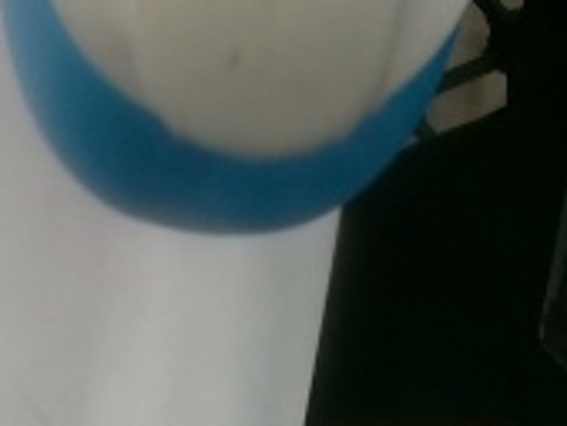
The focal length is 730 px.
farther from camera (the point at (471, 320) vs the point at (186, 400)): the point at (471, 320)
camera-nearest of the point at (102, 233) and the point at (464, 199): the point at (102, 233)
distance from the point at (471, 320) to the point at (471, 51): 66.0 centimetres
depth of the point at (417, 196): 56.0 centimetres
far object the point at (296, 337) vs the point at (471, 51): the point at (471, 51)
the point at (186, 400) ↔ the point at (464, 199) distance: 24.6 centimetres
